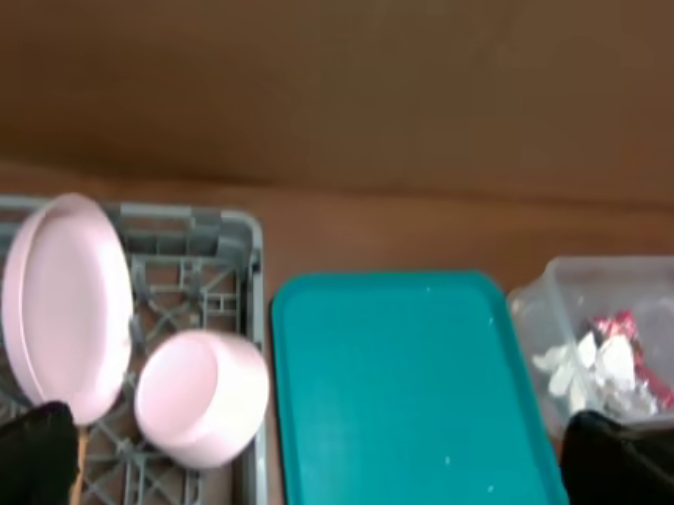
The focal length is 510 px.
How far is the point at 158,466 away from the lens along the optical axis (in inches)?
18.26

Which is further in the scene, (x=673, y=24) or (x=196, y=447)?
(x=673, y=24)

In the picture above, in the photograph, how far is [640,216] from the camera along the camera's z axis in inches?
33.33

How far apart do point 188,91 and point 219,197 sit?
16.5cm

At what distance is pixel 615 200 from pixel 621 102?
0.269 metres

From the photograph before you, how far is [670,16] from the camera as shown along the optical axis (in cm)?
48.3

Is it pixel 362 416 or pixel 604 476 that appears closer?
pixel 604 476

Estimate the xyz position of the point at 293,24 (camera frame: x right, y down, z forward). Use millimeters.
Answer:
(-39, -200, 441)

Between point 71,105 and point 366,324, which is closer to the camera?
point 71,105

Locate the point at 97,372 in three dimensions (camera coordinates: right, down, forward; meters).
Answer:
(-0.209, 0.105, 0.437)

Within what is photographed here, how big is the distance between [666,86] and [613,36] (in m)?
0.130

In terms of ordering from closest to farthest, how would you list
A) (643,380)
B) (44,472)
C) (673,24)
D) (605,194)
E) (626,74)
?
(44,472)
(673,24)
(626,74)
(643,380)
(605,194)

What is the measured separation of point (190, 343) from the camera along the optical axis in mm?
425

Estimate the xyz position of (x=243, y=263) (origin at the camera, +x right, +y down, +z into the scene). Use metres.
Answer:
(-0.101, 0.012, 0.544)

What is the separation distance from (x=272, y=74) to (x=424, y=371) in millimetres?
369

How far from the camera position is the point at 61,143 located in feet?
1.816

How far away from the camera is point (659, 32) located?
50.0cm

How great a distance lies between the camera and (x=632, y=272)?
2.185ft

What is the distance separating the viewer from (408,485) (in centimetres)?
52.9

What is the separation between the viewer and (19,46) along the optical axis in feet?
1.436

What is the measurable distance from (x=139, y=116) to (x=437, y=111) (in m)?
0.321

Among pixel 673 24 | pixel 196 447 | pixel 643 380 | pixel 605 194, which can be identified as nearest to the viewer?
pixel 196 447

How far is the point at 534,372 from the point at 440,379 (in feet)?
0.409
